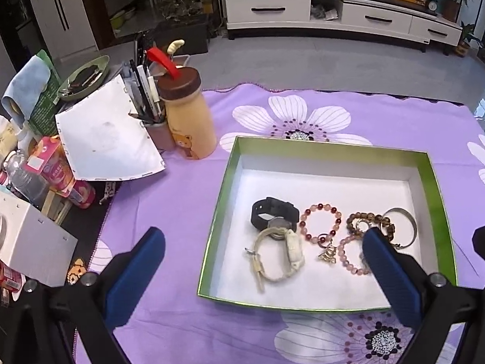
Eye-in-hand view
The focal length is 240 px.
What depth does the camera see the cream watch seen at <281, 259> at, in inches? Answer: Around 11.2 inches.
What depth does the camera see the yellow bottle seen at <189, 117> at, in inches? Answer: Around 13.1 inches.
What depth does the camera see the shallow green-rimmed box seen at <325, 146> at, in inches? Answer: Around 12.2 inches.
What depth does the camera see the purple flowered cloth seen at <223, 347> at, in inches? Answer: Around 8.5 inches.
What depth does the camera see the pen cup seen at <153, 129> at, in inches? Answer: Around 14.2 inches.
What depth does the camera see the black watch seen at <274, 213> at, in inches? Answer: Around 10.1 inches.
